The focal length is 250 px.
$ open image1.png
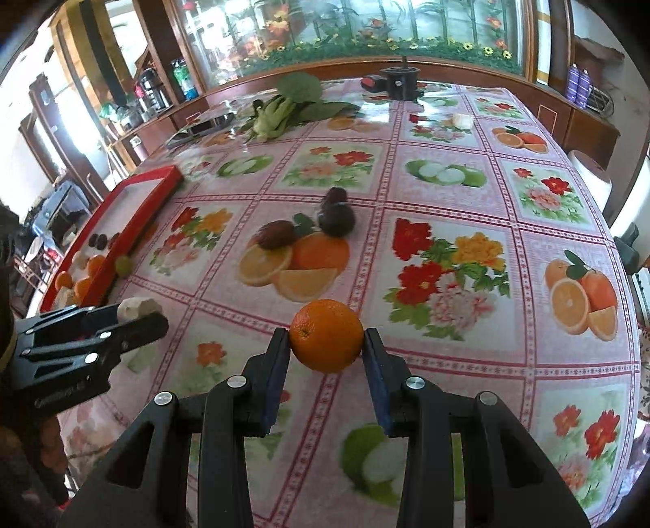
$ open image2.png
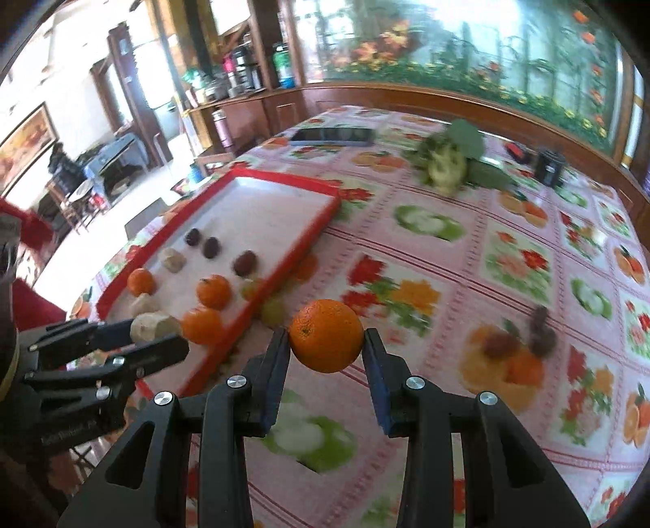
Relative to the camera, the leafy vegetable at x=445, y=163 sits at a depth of 284 mm.
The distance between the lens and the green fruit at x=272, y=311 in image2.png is 202 mm.
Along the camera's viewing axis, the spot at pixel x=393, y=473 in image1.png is 94 mm out.
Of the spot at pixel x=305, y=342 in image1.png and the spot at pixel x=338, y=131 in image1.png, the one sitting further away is the spot at pixel x=338, y=131 in image1.png.
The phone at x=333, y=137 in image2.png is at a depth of 434 mm.
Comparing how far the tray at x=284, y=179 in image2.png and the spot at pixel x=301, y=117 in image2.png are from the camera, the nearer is the tray at x=284, y=179 in image2.png.
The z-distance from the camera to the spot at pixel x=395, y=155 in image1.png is 246 mm.
